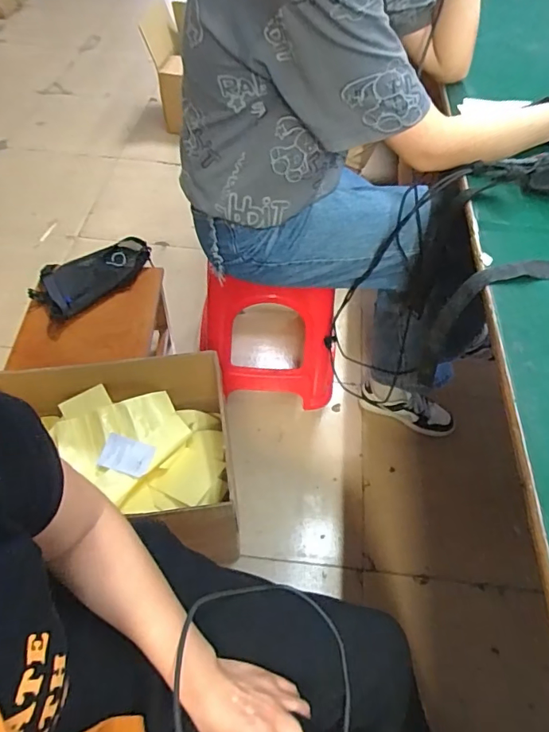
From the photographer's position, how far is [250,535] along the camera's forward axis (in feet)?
3.86

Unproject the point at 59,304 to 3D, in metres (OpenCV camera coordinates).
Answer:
(-0.511, -0.147, 1.145)

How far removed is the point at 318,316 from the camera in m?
1.10

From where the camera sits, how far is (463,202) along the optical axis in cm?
68.8

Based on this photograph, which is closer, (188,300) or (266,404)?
(266,404)

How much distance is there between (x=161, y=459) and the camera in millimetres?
1012

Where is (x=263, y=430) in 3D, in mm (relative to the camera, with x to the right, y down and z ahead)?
(-29, 176, 1322)

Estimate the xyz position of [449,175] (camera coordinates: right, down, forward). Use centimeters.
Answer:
(26.2, -28.5, 72.1)

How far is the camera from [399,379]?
118.1cm

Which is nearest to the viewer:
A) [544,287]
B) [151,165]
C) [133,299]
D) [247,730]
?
[247,730]

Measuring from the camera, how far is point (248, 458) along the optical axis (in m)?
1.28

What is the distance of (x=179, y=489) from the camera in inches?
38.22

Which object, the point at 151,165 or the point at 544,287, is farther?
the point at 151,165

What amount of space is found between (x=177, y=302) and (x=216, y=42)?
1.14 meters

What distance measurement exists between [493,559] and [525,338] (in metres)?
0.80

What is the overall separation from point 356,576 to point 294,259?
73.3cm

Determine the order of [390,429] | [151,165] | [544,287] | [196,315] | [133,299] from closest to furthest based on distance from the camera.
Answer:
1. [544,287]
2. [133,299]
3. [390,429]
4. [196,315]
5. [151,165]

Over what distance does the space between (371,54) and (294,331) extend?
994 mm

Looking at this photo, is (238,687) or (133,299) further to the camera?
(133,299)

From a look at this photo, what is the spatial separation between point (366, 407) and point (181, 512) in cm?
69.1

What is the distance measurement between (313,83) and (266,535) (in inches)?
37.84

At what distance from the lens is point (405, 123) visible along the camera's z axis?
0.65 meters

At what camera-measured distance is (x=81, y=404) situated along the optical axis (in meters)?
1.02
